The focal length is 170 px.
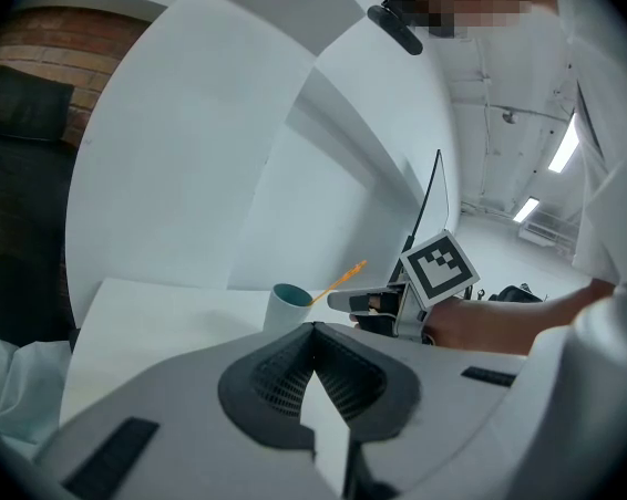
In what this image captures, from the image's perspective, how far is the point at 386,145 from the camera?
0.68 meters

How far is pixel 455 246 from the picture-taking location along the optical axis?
146 millimetres

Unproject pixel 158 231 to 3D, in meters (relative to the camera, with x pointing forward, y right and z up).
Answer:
(0.272, -0.321, 0.036)

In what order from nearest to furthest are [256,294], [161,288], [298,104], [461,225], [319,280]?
[161,288], [256,294], [298,104], [319,280], [461,225]

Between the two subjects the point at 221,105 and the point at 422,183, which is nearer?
the point at 221,105

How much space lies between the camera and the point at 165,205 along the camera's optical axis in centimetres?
26.5

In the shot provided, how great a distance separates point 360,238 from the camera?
107.1 centimetres

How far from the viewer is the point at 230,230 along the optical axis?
0.38m

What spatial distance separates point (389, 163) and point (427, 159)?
59.3cm

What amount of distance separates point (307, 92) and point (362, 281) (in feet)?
4.15

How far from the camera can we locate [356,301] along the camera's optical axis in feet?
0.68

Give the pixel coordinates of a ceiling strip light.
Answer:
(562, 149)

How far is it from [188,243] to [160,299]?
0.440 ft

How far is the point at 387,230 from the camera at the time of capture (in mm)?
1285

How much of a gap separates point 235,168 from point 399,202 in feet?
4.25

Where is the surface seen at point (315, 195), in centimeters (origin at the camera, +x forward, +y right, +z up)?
(72.0, 0.8, 24.4)

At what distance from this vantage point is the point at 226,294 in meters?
0.40

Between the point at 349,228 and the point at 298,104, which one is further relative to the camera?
the point at 349,228
